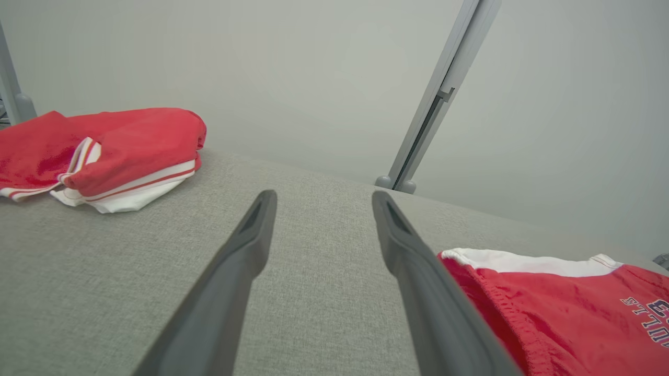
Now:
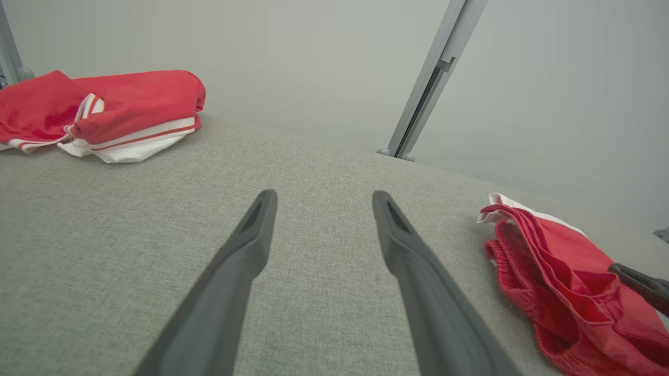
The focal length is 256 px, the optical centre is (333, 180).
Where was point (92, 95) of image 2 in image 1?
[88, 139]
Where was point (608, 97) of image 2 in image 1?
[606, 125]
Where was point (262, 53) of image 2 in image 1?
[263, 83]
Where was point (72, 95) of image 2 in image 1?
[67, 136]
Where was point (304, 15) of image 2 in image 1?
[305, 47]
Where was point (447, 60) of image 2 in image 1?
[447, 91]
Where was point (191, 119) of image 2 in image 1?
[191, 162]
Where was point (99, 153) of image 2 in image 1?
[94, 204]
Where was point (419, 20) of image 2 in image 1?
[419, 52]
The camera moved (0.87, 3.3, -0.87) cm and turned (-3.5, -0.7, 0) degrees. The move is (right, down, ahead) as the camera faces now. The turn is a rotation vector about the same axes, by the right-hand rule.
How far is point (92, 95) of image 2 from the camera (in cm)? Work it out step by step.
Same point in image 1: (88, 139)
Lens distortion: too large to triangulate
Estimated depth ≈ 25.7 cm
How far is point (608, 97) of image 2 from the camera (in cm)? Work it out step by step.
Same point in image 1: (606, 125)
Lens distortion: too large to triangulate
Estimated depth ≈ 60.4 cm
